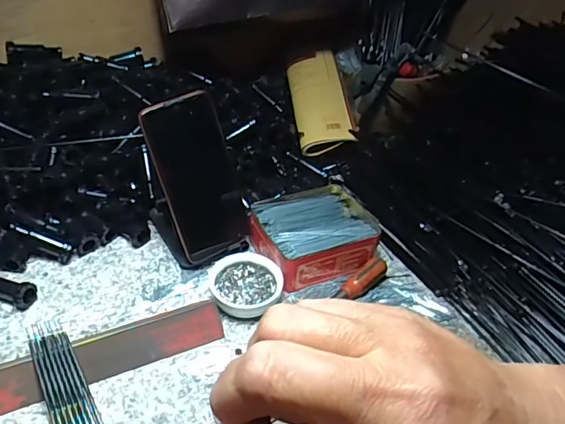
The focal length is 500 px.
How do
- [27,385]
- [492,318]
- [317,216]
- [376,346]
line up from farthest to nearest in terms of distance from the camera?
[317,216], [492,318], [27,385], [376,346]

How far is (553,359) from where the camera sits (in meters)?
0.481

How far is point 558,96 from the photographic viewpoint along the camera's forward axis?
603mm

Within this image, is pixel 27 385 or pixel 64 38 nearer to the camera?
pixel 27 385

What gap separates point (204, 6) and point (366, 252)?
361 millimetres

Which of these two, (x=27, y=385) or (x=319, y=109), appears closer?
(x=27, y=385)

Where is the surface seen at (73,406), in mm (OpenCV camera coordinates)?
(-165, 153, 385)

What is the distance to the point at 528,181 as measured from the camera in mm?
580

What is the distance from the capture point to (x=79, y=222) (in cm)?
54.3

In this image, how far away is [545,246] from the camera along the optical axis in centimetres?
53.5

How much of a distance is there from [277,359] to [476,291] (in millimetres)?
447

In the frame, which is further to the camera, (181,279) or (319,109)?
(319,109)

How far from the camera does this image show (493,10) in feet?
2.646

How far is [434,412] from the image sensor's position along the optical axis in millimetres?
137

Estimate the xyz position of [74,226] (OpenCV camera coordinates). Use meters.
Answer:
(-0.230, 0.016, 0.540)

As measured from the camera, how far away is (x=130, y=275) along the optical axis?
0.525 m

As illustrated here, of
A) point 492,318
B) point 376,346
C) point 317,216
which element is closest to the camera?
point 376,346

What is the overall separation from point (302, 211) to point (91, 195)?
0.248 meters

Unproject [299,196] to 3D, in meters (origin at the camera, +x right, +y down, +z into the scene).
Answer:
(0.020, -0.019, 0.592)

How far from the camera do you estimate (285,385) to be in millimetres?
137

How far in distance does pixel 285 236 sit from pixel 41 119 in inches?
12.96

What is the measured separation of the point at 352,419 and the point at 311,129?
1.947ft
